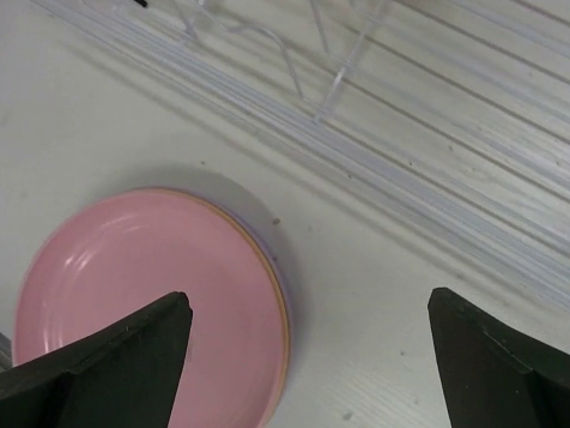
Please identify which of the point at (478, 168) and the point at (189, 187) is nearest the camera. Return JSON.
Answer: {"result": "point at (478, 168)"}
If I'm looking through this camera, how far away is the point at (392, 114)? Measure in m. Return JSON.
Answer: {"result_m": 0.305}
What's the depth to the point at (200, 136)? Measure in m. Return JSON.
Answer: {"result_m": 0.350}
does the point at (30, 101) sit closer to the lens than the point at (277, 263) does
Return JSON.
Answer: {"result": false}
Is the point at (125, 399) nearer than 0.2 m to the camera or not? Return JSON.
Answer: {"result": true}
